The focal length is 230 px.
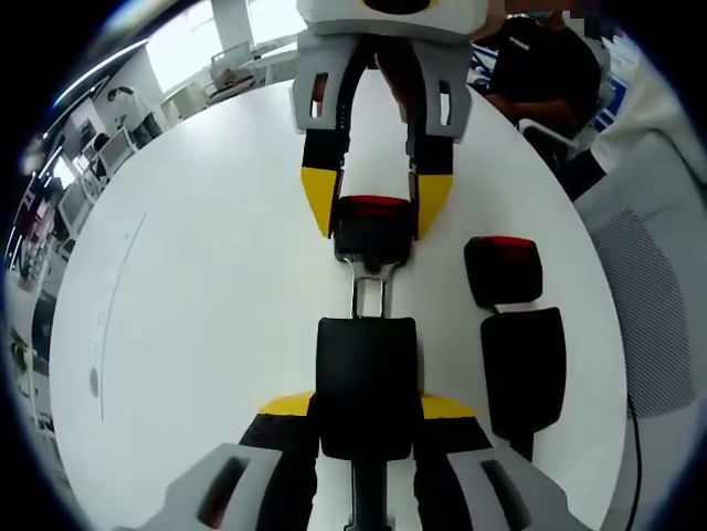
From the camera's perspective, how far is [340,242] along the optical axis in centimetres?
14.2

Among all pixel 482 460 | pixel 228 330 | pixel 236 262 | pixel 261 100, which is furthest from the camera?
pixel 261 100

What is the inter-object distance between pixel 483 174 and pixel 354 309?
192 millimetres

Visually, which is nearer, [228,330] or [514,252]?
[514,252]

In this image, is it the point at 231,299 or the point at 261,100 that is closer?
the point at 231,299

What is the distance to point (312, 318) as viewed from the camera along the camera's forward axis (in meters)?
0.15

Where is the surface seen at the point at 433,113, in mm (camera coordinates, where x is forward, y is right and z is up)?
(98, 37, 91)

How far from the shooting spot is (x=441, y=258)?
0.531 feet

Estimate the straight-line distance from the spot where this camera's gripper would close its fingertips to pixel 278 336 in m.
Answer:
0.07

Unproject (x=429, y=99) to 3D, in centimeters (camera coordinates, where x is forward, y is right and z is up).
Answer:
(9.3, 3.4, 9.8)

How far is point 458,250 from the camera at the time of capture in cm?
16.4

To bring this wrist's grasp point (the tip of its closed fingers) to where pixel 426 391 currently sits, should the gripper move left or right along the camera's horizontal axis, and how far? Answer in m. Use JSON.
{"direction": "right", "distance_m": 0.033}

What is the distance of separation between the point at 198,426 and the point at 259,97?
572 mm

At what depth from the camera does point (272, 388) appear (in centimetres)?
12.8

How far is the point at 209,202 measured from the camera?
8.01 inches

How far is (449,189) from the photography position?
0.12m

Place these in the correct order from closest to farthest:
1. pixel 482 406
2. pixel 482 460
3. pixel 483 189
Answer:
pixel 482 460, pixel 482 406, pixel 483 189

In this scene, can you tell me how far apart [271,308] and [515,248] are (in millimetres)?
165

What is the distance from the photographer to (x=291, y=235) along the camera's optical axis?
17.6 cm

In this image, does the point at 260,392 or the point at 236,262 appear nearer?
the point at 260,392

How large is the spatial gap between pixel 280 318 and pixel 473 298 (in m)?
0.13

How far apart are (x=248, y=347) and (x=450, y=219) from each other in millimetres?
179

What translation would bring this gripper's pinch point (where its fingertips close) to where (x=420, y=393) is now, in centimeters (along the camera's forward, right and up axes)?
(0.9, 2.9, -0.6)

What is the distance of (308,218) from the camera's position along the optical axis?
7.17 inches

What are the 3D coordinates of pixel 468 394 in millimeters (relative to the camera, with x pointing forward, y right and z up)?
(122, 63, -67)

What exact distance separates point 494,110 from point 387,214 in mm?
378

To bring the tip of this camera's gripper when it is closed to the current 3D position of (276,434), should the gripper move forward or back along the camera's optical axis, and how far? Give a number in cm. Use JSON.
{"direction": "back", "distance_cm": 4.9}
